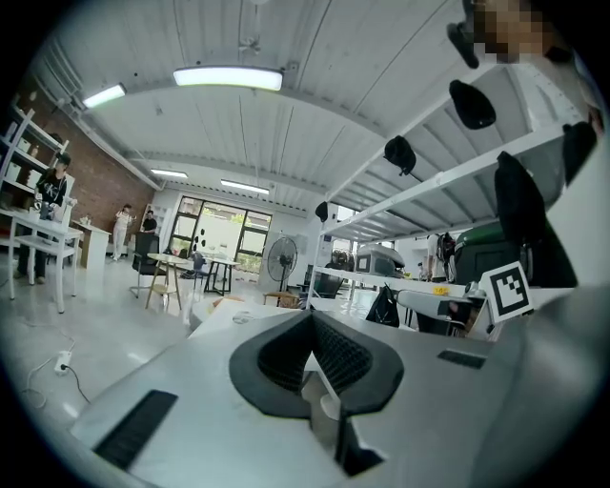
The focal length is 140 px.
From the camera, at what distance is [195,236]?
4251 millimetres

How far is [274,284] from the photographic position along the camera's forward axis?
4.19 meters

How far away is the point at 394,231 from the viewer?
3.913ft

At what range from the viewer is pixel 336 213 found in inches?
216.93

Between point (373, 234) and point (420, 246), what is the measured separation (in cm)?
735.9

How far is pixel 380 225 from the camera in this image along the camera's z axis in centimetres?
111.9

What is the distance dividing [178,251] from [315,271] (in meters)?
5.27

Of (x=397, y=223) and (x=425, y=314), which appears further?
(x=397, y=223)

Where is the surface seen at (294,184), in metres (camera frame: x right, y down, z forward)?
(-0.276, -1.322, 3.162)

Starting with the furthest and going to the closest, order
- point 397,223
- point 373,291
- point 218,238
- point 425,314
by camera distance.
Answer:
point 373,291 → point 218,238 → point 397,223 → point 425,314

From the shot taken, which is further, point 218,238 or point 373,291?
point 373,291

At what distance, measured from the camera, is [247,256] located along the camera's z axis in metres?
4.67

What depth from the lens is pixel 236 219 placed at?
15.510 feet

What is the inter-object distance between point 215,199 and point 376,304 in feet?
18.39

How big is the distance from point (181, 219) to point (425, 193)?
6.28 meters

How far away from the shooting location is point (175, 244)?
13.437ft

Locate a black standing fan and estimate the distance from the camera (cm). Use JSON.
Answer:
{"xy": [281, 256], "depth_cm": 247.8}

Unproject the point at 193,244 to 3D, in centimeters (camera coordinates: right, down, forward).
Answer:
(-399.2, 9.3, 427.1)
